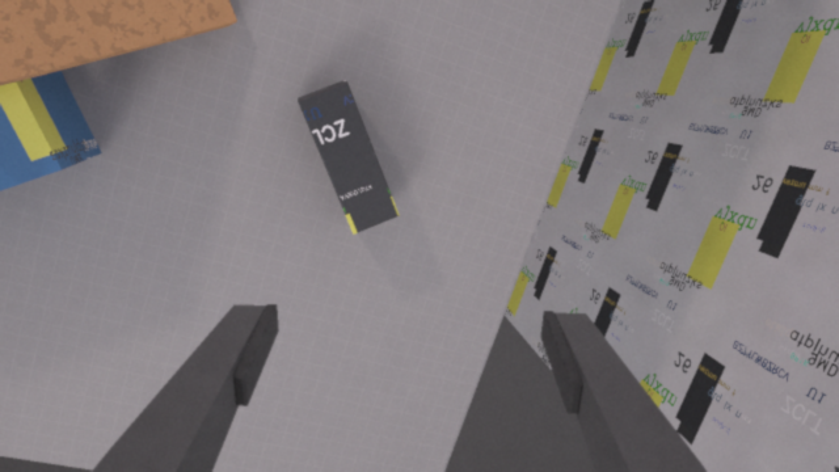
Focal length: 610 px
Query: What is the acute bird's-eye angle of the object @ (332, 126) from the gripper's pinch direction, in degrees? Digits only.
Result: 68
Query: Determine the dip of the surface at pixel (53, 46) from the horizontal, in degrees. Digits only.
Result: 34
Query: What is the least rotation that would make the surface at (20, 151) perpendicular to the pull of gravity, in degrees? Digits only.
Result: 0
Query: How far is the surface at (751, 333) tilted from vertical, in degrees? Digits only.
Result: 0
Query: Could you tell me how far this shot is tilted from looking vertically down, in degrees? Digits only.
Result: 19
